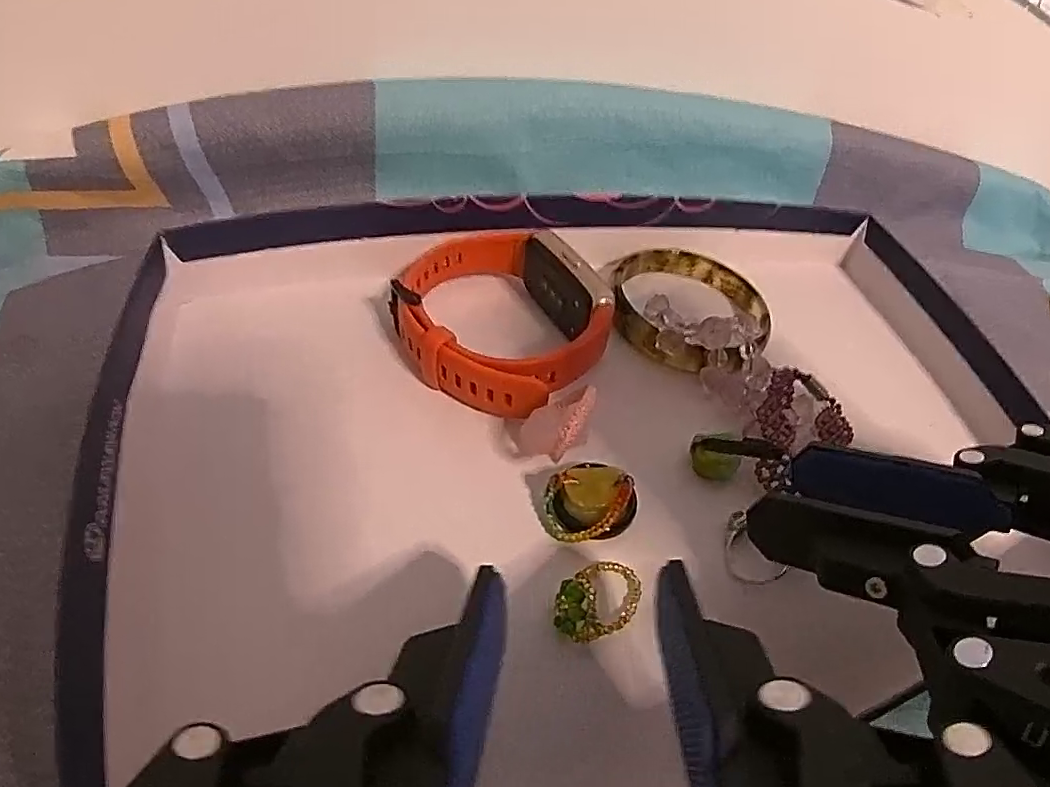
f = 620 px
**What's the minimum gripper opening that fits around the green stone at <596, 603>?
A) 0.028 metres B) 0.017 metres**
B)

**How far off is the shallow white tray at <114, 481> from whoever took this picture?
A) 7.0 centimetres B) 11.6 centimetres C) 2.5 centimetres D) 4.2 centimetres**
B)

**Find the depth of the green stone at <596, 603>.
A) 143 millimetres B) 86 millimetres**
A)

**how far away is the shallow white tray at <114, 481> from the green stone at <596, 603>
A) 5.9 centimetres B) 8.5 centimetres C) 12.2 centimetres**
C)

